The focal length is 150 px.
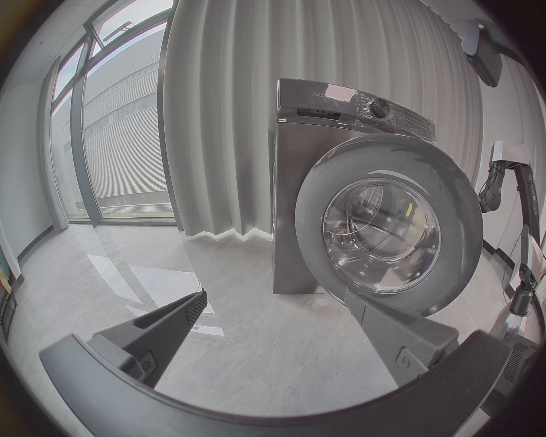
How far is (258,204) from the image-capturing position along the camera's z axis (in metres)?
1.02

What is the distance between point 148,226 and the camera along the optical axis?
1.25 m

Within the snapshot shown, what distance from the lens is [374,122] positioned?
0.33m

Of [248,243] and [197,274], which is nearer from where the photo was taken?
[197,274]

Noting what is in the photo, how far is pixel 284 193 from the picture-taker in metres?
0.44

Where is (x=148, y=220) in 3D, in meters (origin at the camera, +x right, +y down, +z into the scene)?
(-1.282, 0.025, 1.255)

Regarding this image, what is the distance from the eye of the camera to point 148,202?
1.20 meters

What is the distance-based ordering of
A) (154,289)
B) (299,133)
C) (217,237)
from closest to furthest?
(299,133), (154,289), (217,237)

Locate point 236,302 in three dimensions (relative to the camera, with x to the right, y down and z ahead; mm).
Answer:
(-175, 406, 645)

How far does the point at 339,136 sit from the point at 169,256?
3.849 ft

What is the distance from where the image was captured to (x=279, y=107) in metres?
0.33

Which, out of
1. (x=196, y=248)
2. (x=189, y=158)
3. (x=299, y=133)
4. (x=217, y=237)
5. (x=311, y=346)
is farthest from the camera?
(x=217, y=237)

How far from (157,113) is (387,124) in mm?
1344

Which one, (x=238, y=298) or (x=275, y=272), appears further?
(x=238, y=298)

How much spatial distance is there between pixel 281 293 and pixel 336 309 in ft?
0.91

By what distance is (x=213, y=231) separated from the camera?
3.522ft

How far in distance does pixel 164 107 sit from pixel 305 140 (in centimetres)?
92.2

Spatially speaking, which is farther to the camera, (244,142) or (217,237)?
(217,237)

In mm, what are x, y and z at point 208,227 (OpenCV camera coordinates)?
(-490, 69, 1083)

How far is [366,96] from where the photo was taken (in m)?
0.30

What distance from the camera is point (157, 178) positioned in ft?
3.48

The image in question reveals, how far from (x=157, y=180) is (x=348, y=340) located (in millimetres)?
1673

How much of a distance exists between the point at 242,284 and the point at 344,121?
0.83 metres
